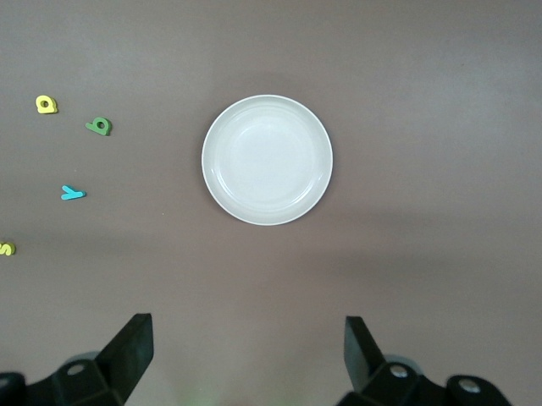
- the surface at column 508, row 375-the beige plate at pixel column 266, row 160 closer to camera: the beige plate at pixel column 266, row 160
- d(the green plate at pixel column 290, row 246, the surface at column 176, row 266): not in this picture
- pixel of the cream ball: not in this picture
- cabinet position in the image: not in the image
